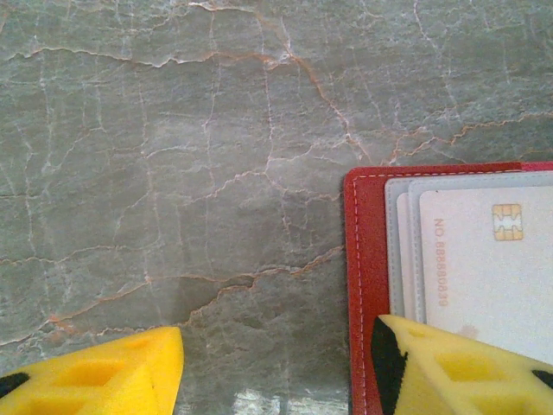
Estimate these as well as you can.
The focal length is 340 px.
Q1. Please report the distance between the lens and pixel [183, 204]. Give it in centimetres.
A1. Close to 12.0 cm.

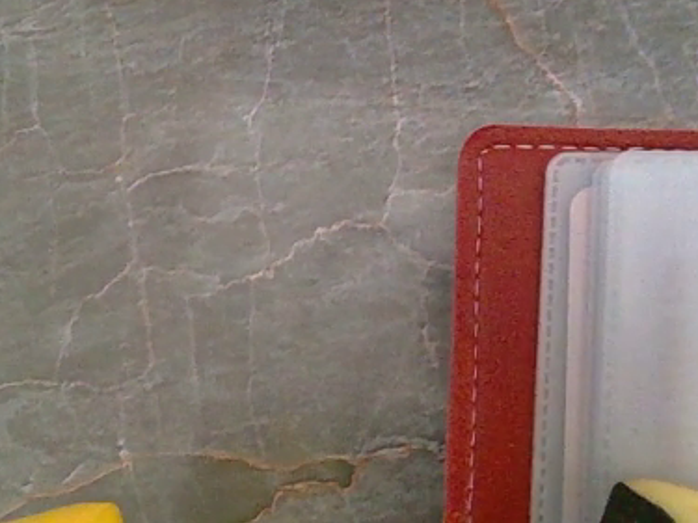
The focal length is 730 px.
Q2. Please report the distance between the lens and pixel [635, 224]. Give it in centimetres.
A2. Close to 9.7 cm.

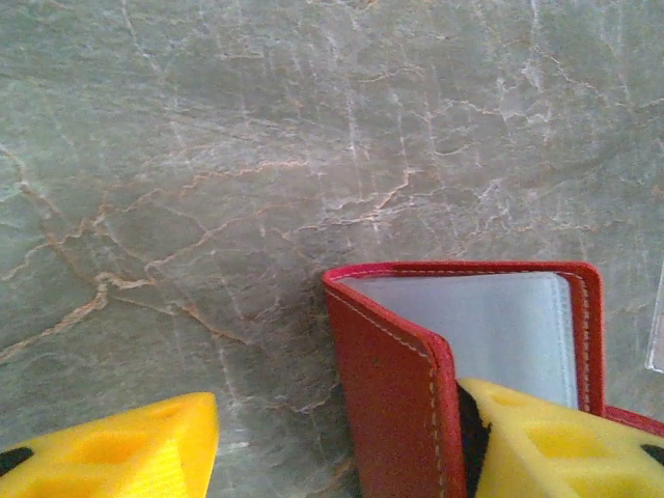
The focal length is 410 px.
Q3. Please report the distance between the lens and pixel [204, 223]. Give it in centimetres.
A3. Close to 11.9 cm.

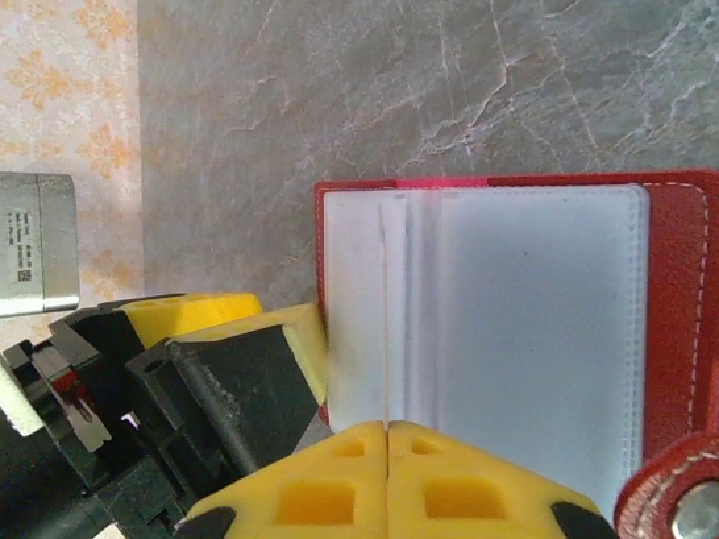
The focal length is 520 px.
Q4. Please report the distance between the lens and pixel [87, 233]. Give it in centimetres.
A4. Close to 59.9 cm.

